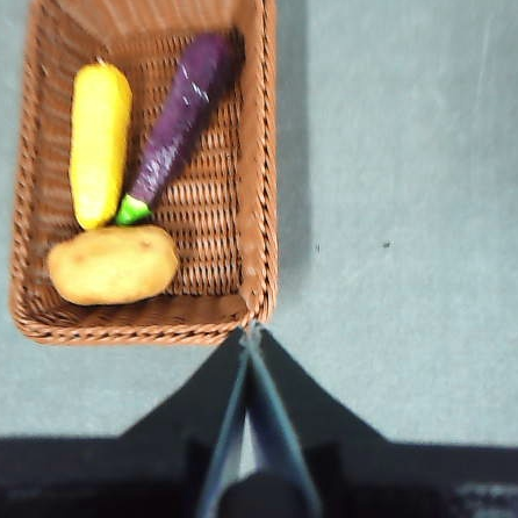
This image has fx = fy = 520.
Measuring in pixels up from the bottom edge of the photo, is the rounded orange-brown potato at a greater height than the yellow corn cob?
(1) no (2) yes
1
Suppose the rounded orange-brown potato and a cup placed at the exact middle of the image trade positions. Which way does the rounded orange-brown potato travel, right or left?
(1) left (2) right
2
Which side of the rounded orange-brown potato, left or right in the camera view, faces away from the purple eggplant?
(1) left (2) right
1
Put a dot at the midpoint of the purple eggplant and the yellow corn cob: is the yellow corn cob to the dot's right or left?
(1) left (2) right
1
